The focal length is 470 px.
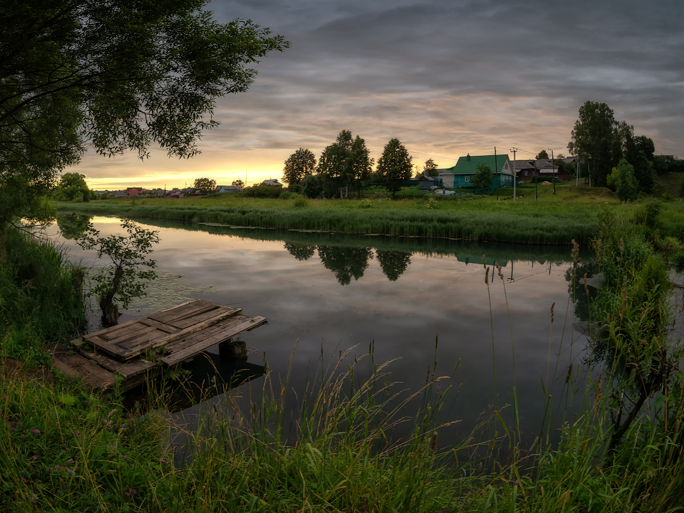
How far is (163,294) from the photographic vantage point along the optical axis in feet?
36.7

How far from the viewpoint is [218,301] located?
1093 centimetres

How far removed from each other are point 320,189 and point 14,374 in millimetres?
62113

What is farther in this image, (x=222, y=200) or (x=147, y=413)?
(x=222, y=200)

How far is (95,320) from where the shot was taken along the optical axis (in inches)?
356

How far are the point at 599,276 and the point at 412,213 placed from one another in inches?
568

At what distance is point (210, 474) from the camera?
2.64 m

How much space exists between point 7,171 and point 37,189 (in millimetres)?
707

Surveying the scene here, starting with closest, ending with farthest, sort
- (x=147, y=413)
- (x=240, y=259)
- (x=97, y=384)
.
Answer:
(x=147, y=413) < (x=97, y=384) < (x=240, y=259)

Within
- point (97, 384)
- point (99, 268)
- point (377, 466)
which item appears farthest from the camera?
point (99, 268)

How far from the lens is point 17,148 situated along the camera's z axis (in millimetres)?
9938

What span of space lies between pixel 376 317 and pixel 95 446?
23.8 feet

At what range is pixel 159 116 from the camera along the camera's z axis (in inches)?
329

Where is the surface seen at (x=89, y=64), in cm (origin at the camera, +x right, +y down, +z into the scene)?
(-407, -309, 733)

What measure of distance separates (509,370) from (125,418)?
538cm

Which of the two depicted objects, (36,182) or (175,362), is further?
(36,182)

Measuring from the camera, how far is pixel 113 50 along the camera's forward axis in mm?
7138

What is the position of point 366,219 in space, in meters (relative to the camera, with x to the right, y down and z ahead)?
(1.34, -2.10, 27.43)

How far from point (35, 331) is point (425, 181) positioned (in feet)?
241

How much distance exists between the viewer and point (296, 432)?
4.68 metres

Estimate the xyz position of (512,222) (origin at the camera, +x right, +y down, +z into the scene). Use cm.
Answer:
(828, -167, 2392)

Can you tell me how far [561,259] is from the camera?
60.2 ft
